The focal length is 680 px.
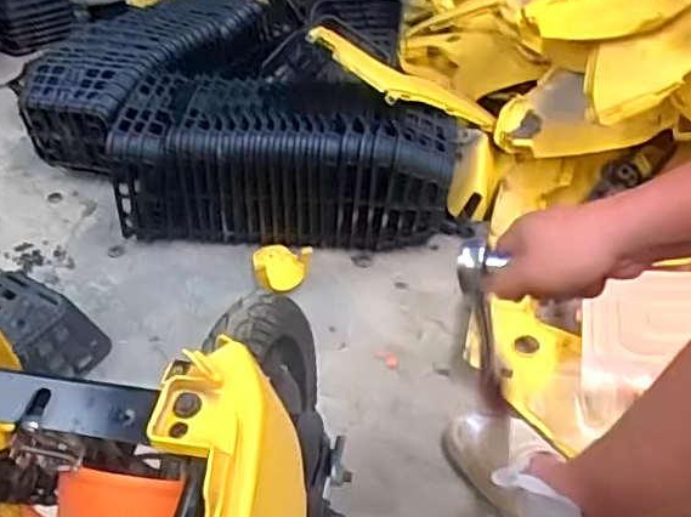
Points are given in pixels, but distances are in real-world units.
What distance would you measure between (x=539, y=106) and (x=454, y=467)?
2.515 feet

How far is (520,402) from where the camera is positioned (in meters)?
1.100

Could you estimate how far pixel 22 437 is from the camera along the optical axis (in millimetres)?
411

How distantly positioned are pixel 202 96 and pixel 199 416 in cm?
107.0

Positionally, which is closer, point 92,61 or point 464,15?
point 92,61

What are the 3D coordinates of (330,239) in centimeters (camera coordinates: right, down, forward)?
(-2.9, -3.7, 135.1)

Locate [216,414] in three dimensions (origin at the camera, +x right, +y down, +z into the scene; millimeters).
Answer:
(-70, 85, 371)

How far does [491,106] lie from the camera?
1648mm

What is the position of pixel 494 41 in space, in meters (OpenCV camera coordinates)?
(0.383, -0.557, 1.763)

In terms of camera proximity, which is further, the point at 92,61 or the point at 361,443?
the point at 92,61

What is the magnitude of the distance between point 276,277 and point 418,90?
44.8 cm

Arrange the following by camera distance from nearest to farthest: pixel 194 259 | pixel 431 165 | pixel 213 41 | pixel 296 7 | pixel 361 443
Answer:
pixel 361 443 → pixel 431 165 → pixel 194 259 → pixel 213 41 → pixel 296 7

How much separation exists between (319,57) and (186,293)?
734 millimetres

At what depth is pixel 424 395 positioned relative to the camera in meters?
1.086

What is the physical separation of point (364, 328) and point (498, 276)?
66.3cm

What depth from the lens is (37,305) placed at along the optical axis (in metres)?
1.146

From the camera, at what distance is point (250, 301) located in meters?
0.723

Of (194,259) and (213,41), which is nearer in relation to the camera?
(194,259)

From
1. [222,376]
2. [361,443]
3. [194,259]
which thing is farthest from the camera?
[194,259]

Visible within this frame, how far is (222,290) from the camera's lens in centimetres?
131.5

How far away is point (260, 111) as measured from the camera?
1.308 m

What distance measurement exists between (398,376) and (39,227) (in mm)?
892

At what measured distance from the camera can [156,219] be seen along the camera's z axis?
54.27 inches
